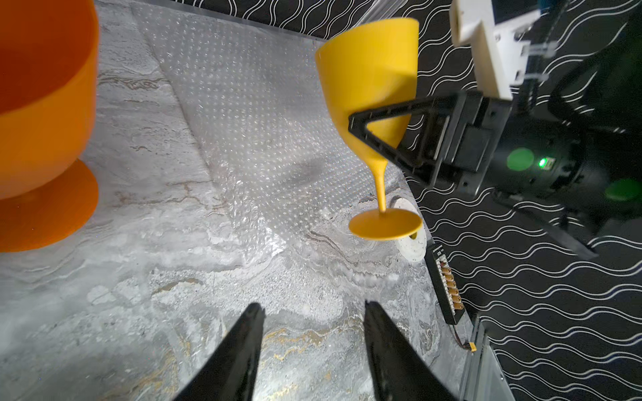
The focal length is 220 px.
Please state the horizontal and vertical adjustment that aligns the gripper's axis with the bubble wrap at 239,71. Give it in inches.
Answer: Left by 4.3 inches / up by 3.4 inches.
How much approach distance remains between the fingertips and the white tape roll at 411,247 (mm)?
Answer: 299 millimetres.
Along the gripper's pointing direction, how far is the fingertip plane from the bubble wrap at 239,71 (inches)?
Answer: 11.4 inches.
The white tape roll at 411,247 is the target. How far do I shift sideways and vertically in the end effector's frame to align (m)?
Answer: Right by 0.193 metres / down by 0.213 metres.
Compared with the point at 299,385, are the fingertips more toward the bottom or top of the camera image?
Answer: Top.
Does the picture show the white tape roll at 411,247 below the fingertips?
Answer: No.
